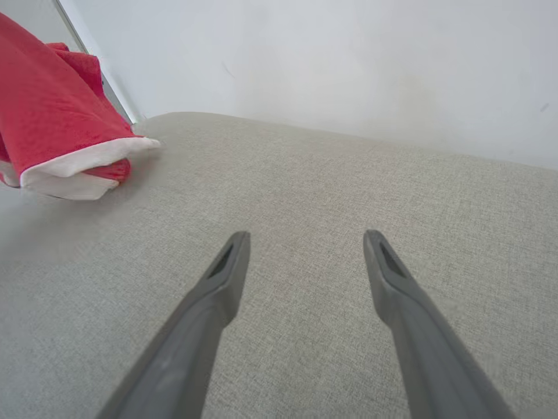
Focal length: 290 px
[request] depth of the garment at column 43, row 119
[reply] Around 27.2 cm.
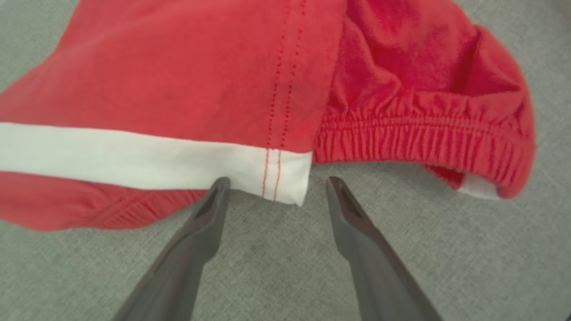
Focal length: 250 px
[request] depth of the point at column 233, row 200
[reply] Around 11.3 cm.
